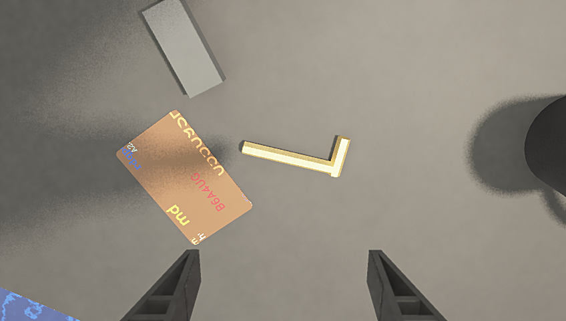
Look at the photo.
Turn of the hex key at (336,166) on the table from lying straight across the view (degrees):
14 deg
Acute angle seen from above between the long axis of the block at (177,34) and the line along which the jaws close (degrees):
64 deg
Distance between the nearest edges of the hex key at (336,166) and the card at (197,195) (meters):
0.018 metres
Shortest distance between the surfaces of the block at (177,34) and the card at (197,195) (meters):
0.016 metres
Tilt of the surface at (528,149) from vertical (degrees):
0 deg
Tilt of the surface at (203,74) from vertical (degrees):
90 deg
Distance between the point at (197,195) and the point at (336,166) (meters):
0.099 metres
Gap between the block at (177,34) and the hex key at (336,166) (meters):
0.042 metres
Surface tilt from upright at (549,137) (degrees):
0 deg
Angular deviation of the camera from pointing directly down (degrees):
19 deg
